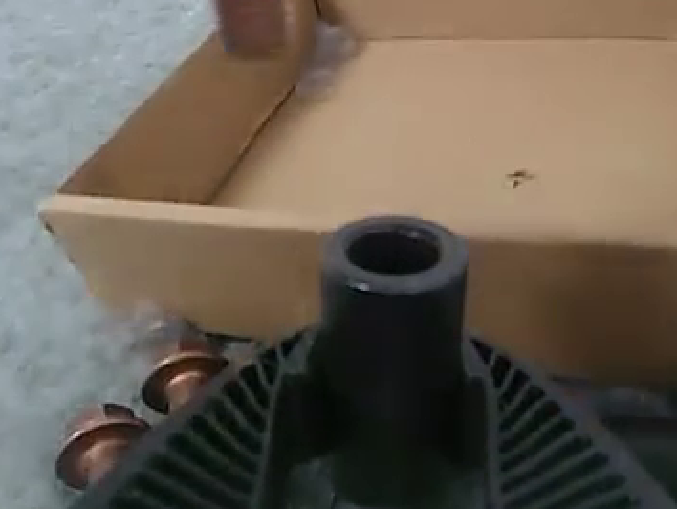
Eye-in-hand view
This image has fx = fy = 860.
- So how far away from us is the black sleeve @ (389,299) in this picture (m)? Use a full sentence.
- The distance between the lens and the black sleeve @ (389,299) is 0.099 meters.
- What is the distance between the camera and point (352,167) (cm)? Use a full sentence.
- In camera coordinates, point (352,167) has a depth of 25.6 centimeters.
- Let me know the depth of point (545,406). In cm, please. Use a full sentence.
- Relative to the camera, point (545,406) sits at a depth of 10.2 centimeters.
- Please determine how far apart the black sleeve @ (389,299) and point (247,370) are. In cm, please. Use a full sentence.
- Measured in 3D, the distance from the black sleeve @ (389,299) to point (247,370) is 2.3 centimeters.
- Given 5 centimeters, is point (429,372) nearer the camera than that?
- no
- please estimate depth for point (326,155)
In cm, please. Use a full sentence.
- Point (326,155) appears at a camera distance of 26.4 centimeters.
